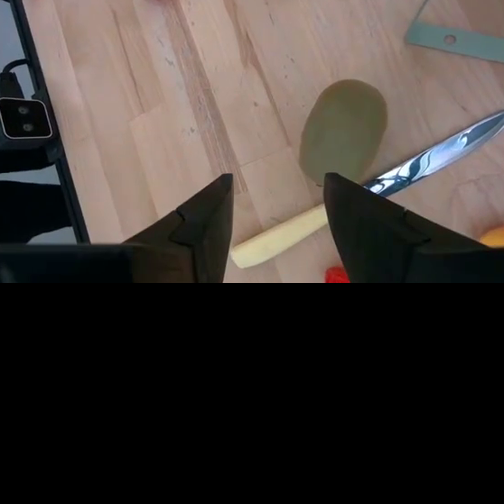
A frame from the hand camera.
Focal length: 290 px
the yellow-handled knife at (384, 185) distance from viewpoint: 21 cm
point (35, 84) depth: 32 cm
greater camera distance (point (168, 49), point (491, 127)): point (168, 49)
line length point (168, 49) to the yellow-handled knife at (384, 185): 21 cm
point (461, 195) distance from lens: 19 cm
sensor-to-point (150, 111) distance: 27 cm
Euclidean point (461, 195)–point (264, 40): 18 cm
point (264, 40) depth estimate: 24 cm
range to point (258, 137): 24 cm
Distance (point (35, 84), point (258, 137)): 27 cm
